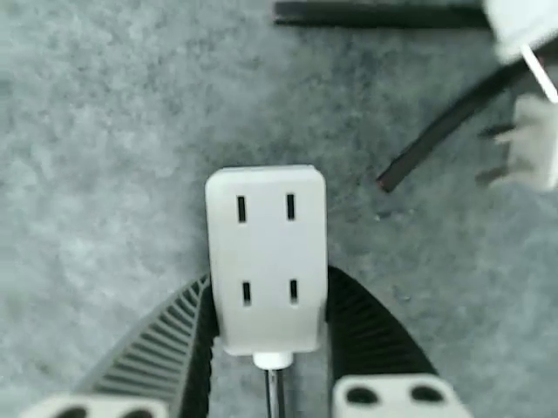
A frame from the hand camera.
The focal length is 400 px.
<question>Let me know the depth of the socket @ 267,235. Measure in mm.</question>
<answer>The socket @ 267,235 sits about 93 mm away.</answer>
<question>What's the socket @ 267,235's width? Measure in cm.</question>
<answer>About 2.8 cm across.</answer>
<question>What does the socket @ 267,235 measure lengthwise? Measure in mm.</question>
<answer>Looks like 48 mm.</answer>
